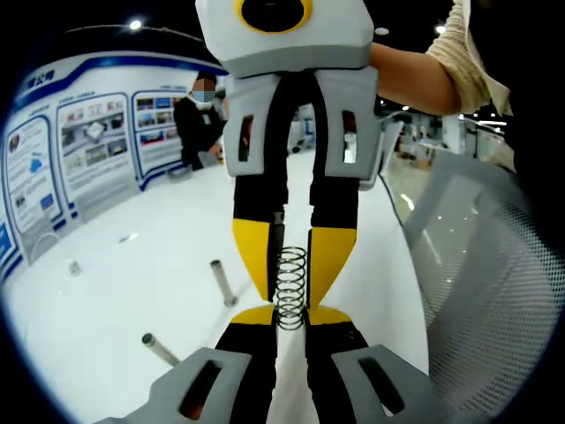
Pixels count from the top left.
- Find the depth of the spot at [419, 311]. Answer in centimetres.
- Approx. 14.4 cm
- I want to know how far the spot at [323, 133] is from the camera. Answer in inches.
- Approx. 3.2 in
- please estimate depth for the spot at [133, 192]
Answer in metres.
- Approx. 0.843 m
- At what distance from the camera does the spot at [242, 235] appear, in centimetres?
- Approx. 9.0 cm
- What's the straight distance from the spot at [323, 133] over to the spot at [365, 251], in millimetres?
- Approx. 222 mm
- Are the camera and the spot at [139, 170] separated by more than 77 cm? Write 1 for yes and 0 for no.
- 1
